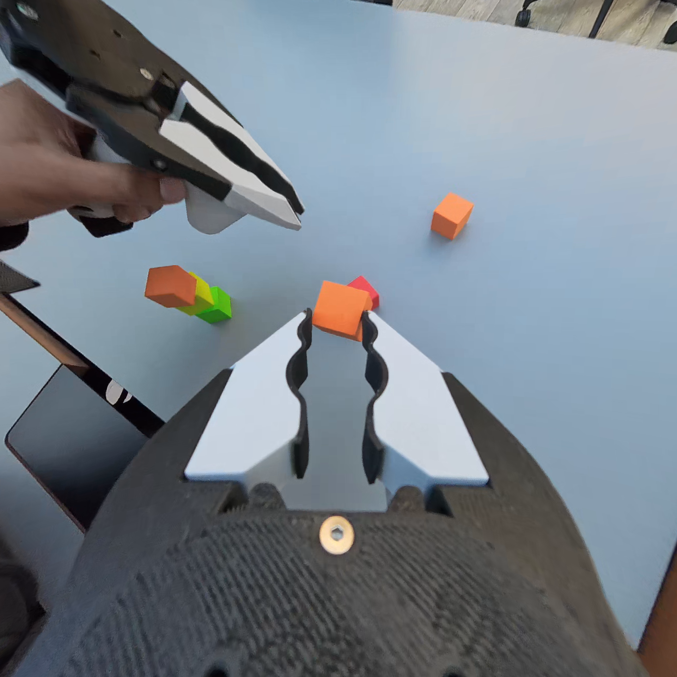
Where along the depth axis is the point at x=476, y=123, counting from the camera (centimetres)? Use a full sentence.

Relative to the camera, the point at x=476, y=123 sits at a depth of 30.7 cm.

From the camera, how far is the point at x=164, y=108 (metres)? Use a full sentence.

Measured from the camera, the point at x=164, y=108 is 0.172 m away.

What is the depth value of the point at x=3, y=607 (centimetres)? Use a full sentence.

The depth of the point at x=3, y=607 is 22.6 cm.

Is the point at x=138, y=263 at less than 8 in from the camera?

no

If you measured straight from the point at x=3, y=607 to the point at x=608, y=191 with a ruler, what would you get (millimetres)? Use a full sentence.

A string stretched from the point at x=3, y=607 to the point at x=608, y=191 would measure 624 mm.

